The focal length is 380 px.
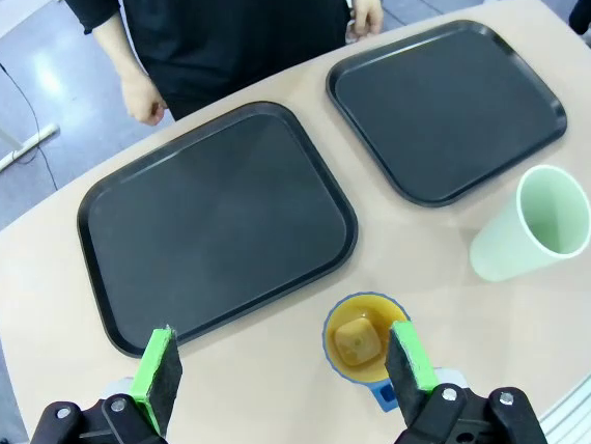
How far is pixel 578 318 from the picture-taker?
1.270ft

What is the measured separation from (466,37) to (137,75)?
1.889 feet

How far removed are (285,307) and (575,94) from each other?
1.977 ft

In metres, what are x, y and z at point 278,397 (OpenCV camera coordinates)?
(-0.018, 0.199, 0.395)

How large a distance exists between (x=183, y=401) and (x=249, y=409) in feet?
0.269

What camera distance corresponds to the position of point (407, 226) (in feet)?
1.477

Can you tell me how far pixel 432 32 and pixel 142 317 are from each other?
0.620 metres

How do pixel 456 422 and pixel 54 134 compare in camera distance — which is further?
pixel 54 134

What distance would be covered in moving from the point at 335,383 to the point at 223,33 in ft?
1.641

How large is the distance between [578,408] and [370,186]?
1.370ft

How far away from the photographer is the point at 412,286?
42.5 cm

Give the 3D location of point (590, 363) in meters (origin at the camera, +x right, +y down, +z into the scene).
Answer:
(0.397, 0.185, 0.364)

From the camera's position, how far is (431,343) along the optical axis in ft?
1.315

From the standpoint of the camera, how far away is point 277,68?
59.6 centimetres

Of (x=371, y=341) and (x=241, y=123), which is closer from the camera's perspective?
(x=371, y=341)

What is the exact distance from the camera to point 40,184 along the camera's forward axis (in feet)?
5.178

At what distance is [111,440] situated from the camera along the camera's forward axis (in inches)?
3.35

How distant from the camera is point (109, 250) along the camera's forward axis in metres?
0.469

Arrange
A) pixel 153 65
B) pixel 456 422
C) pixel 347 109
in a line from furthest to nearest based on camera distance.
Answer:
pixel 153 65, pixel 347 109, pixel 456 422

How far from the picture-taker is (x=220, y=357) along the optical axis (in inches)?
16.36

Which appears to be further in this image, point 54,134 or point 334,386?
point 54,134

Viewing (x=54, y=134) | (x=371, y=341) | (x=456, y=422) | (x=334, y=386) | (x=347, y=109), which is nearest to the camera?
(x=456, y=422)

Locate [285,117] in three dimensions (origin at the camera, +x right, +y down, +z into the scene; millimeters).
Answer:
(-13, -144, 507)
